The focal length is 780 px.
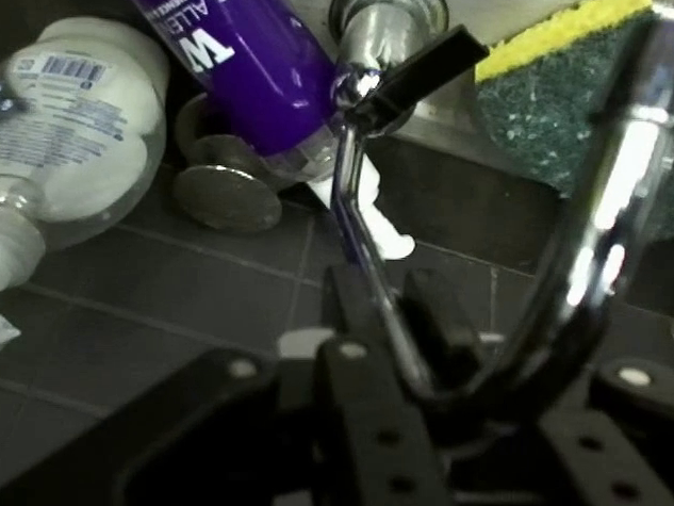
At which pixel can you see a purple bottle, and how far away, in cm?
(216,18), 27.3 cm

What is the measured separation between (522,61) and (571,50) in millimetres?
18

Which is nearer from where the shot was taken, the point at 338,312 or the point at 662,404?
the point at 662,404

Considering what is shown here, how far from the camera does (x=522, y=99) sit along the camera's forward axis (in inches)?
12.11

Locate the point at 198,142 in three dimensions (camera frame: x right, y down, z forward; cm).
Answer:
(-6.4, -5.1, 35.2)

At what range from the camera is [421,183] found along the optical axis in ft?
1.267

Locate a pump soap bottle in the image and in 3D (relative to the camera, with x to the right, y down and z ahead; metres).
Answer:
[67, 126], at (-0.106, -0.050, 0.296)

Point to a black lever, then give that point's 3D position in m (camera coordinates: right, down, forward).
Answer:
[424, 81], at (0.029, -0.057, 0.265)

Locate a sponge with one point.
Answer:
(562, 109)

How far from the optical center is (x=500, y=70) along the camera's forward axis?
1.002 feet

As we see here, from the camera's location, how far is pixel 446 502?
8.8 centimetres

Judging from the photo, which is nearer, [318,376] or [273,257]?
[318,376]

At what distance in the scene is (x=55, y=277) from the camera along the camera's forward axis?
344mm

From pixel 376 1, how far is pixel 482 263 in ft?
0.535

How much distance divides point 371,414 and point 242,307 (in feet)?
0.863

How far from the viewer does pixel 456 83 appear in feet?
1.102

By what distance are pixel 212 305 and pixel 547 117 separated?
165mm

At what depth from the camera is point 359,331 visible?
13.7 centimetres

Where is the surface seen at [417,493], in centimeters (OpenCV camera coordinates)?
(0.9, 2.7, 8.9)

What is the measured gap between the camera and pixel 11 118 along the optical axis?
29.7 centimetres

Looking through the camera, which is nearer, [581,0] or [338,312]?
[338,312]
